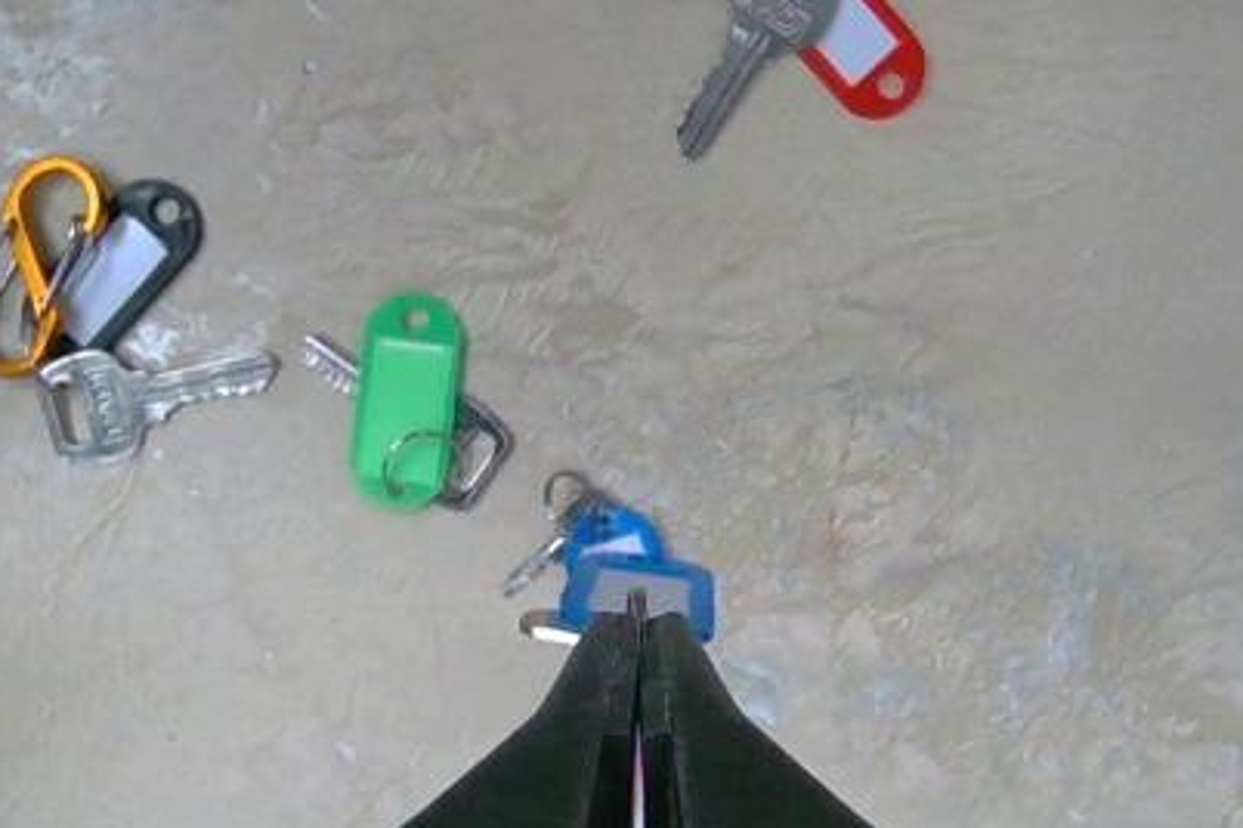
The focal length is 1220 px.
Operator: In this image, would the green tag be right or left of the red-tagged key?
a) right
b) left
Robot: b
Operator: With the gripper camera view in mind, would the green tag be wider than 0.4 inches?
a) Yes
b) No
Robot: a
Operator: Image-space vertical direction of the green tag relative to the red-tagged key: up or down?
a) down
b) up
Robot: a
